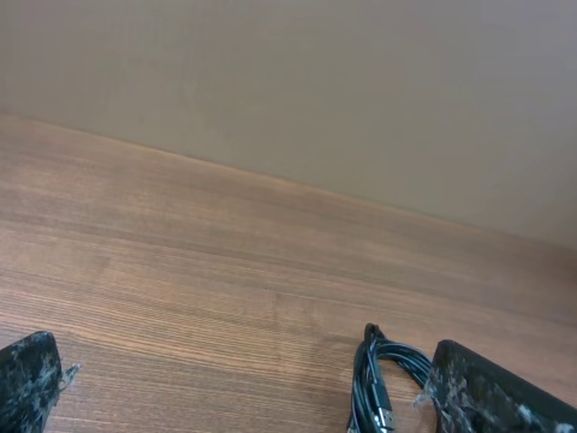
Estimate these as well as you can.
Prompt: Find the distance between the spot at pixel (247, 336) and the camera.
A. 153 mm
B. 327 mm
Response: B

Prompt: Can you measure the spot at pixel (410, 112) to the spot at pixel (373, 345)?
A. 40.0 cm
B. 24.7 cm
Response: A

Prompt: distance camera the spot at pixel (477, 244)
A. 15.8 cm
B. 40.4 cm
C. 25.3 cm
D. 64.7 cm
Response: D

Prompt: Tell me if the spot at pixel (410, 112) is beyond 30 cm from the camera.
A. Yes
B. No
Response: A

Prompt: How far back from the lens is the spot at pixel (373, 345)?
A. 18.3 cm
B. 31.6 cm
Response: B

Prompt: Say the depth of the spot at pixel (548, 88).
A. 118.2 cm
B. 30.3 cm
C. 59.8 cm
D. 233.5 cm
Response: C

